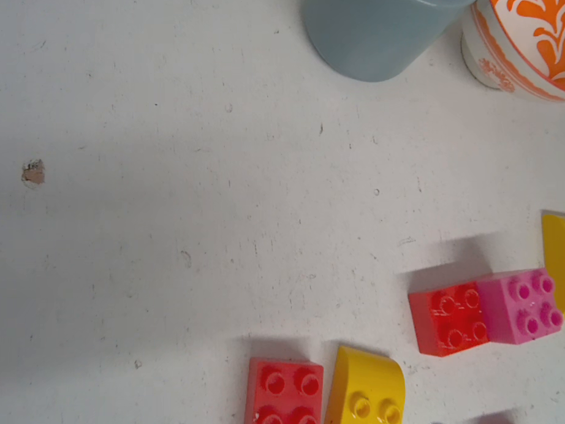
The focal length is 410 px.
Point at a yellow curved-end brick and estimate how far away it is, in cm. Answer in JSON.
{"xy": [368, 391], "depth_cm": 19.9}
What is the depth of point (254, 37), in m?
0.237
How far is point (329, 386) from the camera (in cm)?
21.1
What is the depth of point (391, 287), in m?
0.233
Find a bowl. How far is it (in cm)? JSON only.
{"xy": [552, 29], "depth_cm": 28.2}
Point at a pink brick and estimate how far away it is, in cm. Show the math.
Location: (519, 309)
Endpoints: (483, 315), (553, 296)
Size in pixels = sqrt((553 - 483)^2 + (315 - 296)^2) = 73 px
True size: about 3.7 cm
Depth = focal length * true size / size in pixels = 410 * 3.7 / 73 = 20.8 cm
